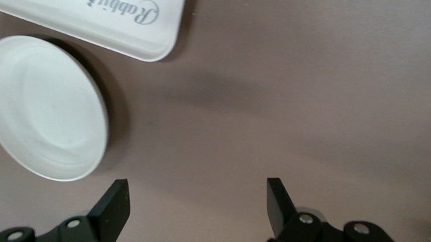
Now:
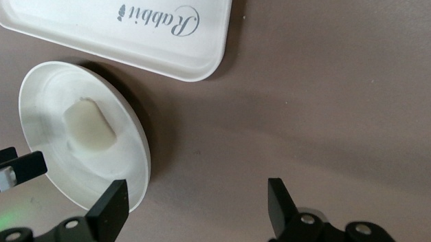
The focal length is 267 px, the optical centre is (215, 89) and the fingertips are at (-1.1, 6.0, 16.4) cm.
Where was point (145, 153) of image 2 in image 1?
[104, 126]
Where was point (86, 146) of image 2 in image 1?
[44, 117]
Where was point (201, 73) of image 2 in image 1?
[156, 55]
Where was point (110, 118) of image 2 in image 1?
[71, 91]
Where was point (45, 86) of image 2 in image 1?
[8, 59]
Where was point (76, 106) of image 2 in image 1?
[39, 78]
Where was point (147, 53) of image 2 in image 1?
[111, 36]
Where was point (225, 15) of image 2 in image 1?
[180, 11]
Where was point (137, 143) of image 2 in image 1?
[97, 116]
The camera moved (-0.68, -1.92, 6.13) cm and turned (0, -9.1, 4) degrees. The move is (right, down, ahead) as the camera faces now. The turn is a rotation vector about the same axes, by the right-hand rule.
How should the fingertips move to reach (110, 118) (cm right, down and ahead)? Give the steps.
Match in image 1: (71, 91)
Lens distortion: small
With the camera's turn undone = (71, 91) rotated by (0, 9.1, -4) degrees = (122, 99)
Parallax in y = 99 - 118 = -19 px
Pixels from centre = 99 - 89 = 10 px
Depth = (focal length * move down - pixels from centre * move ahead) / parallax = (267 * (-1.92) - 10 * 6.13) / (-19) = (-512.64 - 61.3) / (-19) = -573.94 / (-19) = 30.2 cm
Right of the camera ≈ -12.0 cm
Down from the camera ≈ 3.4 cm
Offset = (right, down, depth) - fingertips = (-12.0, 3.4, 30.2) - (-1.1, 6.0, 16.4) = (-10.9, -2.6, 13.8) cm
Between the fingers? no
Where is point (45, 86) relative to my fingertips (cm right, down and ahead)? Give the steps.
Match in image 1: (8, 59)
Lens distortion: small
With the camera's turn undone = (8, 59) rotated by (0, 9.1, -4) degrees = (68, 74)
Parallax in x = 68 - 45 = 23 px
Pixels from centre = 68 - 215 = -147 px
Depth = (focal length * move right - pixels from centre * move ahead) / parallax = (267 * (-0.68) - (-147) * 6.13) / 23 = (-181.56 - (-901.11)) / 23 = 719.55 / 23 = 31.3 cm
Right of the camera ≈ -20.2 cm
Down from the camera ≈ -0.3 cm
Offset = (right, down, depth) - fingertips = (-20.2, -0.3, 31.3) - (-1.1, 6.0, 16.4) = (-19.1, -6.3, 14.9) cm
Between the fingers? no
